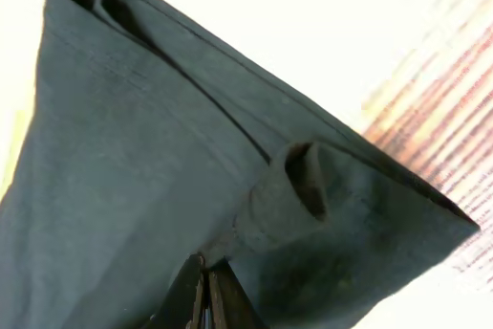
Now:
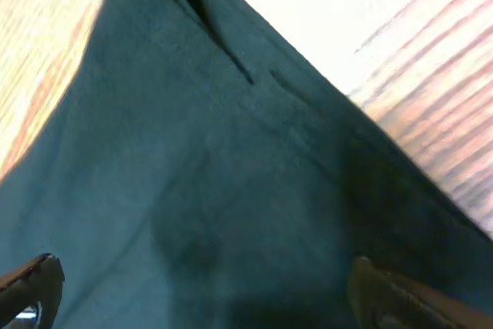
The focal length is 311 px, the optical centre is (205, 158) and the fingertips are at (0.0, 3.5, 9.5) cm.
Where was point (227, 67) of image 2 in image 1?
[160, 65]
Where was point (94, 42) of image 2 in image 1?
[41, 66]
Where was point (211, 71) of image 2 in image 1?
[147, 72]
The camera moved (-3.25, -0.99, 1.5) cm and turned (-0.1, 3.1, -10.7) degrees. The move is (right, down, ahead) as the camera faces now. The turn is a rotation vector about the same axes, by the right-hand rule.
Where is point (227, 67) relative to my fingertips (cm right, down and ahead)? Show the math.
In image 1: (160, 65)
Lens distortion: small
With the camera's turn undone = (160, 65) rotated by (0.1, -3.1, 10.7) degrees = (161, 55)
Disparity in x = 161 - 227 = -66 px
Pixels from centre = 161 - 205 = -44 px
Depth = (focal length * move right - pixels from centre * move ahead) / disparity = (311 * (-3.25) - (-44) * 1.5) / (-66) = (-1010.75 - (-66)) / (-66) = -944.75 / (-66) = 14.3 cm
Right of the camera = (x - centre x) * depth / focal length = (227 - 205) * 14.3 / 311 = 1.0 cm
Down from the camera = (y - centre y) * depth / focal length = (67 - 158) * 14.3 / 311 = -4.2 cm
Offset = (right, down, depth) - fingertips = (1.0, -4.2, 14.3) - (0.0, 3.5, 9.5) = (1.0, -7.7, 4.8) cm
If I closed now, would that point be between the fingertips? no
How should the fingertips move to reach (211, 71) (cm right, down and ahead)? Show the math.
In image 1: (147, 72)
Lens distortion: small
With the camera's turn undone = (147, 72) rotated by (0.1, -3.1, 10.7) degrees = (147, 60)
Disparity in x = 147 - 211 = -64 px
Pixels from centre = 147 - 205 = -58 px
Depth = (focal length * move right - pixels from centre * move ahead) / disparity = (311 * (-3.25) - (-58) * 1.5) / (-64) = (-1010.75 - (-87)) / (-64) = -923.75 / (-64) = 14.4 cm
Right of the camera = (x - centre x) * depth / focal length = (211 - 205) * 14.4 / 311 = 0.3 cm
Down from the camera = (y - centre y) * depth / focal length = (71 - 158) * 14.4 / 311 = -4.0 cm
Offset = (right, down, depth) - fingertips = (0.3, -4.0, 14.4) - (0.0, 3.5, 9.5) = (0.3, -7.5, 4.9) cm
If I closed now, would that point be between the fingertips? no
